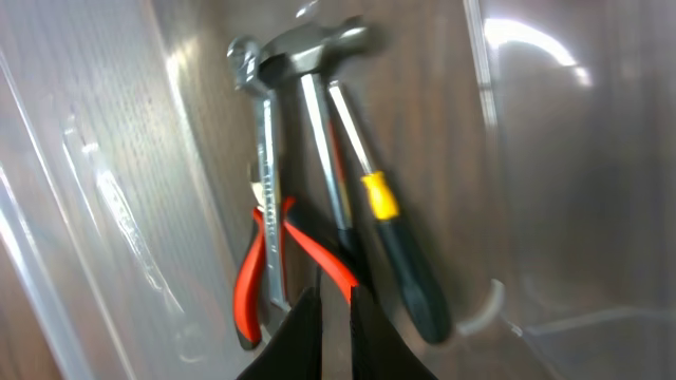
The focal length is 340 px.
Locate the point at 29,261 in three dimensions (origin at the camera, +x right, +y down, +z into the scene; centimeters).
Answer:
(-19.0, 4.5, 21.1)

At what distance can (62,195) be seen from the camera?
7.92 inches

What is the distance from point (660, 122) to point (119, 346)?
34.1 centimetres

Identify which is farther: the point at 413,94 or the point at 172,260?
the point at 172,260

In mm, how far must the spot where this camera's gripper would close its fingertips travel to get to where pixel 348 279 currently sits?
71

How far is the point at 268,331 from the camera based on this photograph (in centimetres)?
20.9

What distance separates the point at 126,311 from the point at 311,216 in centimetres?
13.6

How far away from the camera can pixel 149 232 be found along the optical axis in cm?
20.3

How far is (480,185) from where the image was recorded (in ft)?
0.616

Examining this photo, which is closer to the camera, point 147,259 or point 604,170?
point 604,170

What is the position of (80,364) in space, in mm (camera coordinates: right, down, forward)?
(-169, 117, 225)

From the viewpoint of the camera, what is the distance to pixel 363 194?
0.629ft

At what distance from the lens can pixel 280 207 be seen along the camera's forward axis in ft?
0.576

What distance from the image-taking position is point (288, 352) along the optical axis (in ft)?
0.205

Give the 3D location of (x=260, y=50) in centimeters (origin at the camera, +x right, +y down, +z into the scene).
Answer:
(-3.9, -7.2, 17.7)

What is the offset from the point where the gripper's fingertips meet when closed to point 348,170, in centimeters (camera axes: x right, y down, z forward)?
(0.7, -4.5, 9.5)

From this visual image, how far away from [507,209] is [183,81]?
0.627ft

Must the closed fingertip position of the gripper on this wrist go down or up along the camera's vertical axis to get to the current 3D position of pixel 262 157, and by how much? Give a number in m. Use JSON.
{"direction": "up", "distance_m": 0.050}

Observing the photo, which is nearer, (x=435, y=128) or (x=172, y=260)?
(x=435, y=128)

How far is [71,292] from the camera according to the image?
0.215 m

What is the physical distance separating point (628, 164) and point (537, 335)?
11.0 centimetres

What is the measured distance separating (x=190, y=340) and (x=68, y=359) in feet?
0.284

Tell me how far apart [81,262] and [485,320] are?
24.9cm

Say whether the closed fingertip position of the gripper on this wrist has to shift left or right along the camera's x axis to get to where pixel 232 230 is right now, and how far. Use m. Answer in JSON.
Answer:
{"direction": "left", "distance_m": 0.059}

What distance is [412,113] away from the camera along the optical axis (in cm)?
18.1
